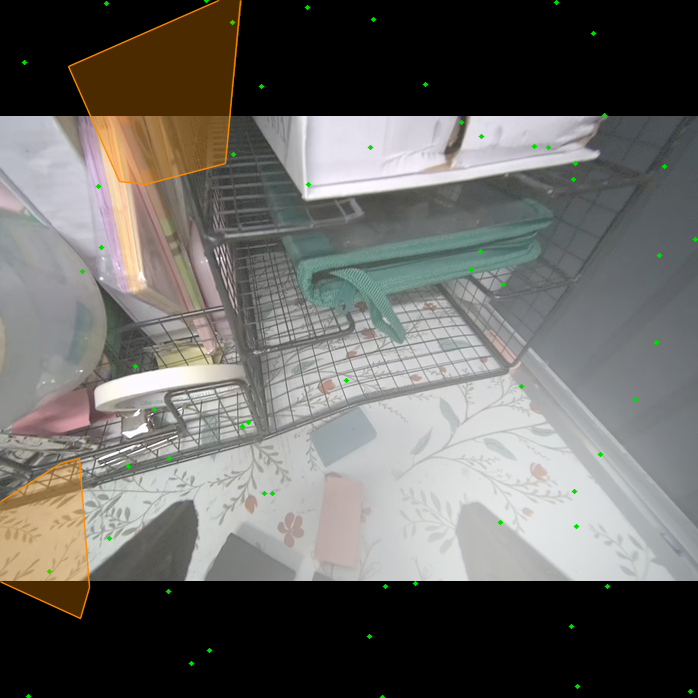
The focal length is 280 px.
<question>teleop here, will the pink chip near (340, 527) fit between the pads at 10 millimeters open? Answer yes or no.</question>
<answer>no</answer>
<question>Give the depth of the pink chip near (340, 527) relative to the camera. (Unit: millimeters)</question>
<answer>165 millimeters</answer>
